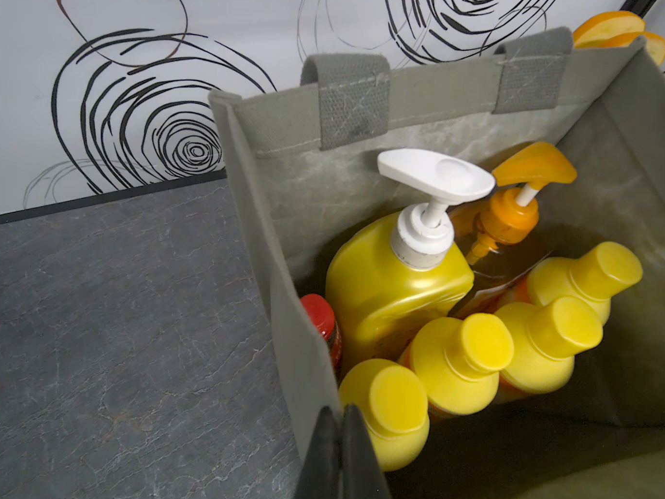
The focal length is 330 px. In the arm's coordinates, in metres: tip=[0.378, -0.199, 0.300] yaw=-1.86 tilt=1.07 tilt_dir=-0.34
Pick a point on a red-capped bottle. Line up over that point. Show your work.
Red-capped bottle: pixel (317, 301)
Where the gripper would land: (313, 457)
Gap right in the image ≈ -0.005 m
Gap up in the image ≈ 0.074 m
Image right, in the arm's axes = (cos(yaw), sin(yaw)) = (cos(-1.86), sin(-1.86)) = (-0.285, -0.958)
Image up, in the arm's axes = (-sin(yaw), cos(yaw)) = (0.958, -0.285)
Move = gap right × image right + gap up × image up = -0.005 × (-0.285, -0.958) + 0.074 × (0.958, -0.285) = (0.072, -0.016) m
Goal = tip + move = (0.378, -0.199) + (0.072, -0.016) = (0.450, -0.215) m
Distance to move = √(0.072² + (-0.016)²) = 0.074 m
Lined up already (within 0.02 m)? 0.074 ≥ 0.02, so no
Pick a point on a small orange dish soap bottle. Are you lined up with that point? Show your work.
Small orange dish soap bottle: pixel (494, 223)
Where the gripper would land: (313, 457)
Gap right in the image ≈ 0.122 m
Gap up in the image ≈ 0.127 m
Image right, in the arm's axes = (cos(yaw), sin(yaw)) = (cos(-1.86), sin(-1.86)) = (-0.285, -0.958)
Image up, in the arm's axes = (-sin(yaw), cos(yaw)) = (0.958, -0.285)
Move = gap right × image right + gap up × image up = 0.122 × (-0.285, -0.958) + 0.127 × (0.958, -0.285) = (0.087, -0.153) m
Goal = tip + move = (0.378, -0.199) + (0.087, -0.153) = (0.465, -0.352) m
Distance to move = √(0.087² + (-0.153)²) = 0.176 m
Lined up (within 0.02 m)? 0.176 ≥ 0.02, so no
